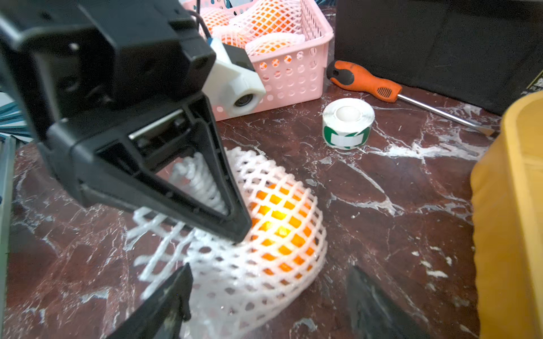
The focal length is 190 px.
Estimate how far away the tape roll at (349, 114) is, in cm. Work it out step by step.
Physical size ≈ 5.8 cm
Edge pixels: (348, 98), (348, 149)
Apparent size = 149 - 98 = 51 px
Distance = focal length · physical size / apparent size = 190 · 5.8 / 51 = 21.6 cm
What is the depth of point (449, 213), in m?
0.16
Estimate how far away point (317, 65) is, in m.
0.23
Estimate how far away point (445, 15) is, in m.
0.18
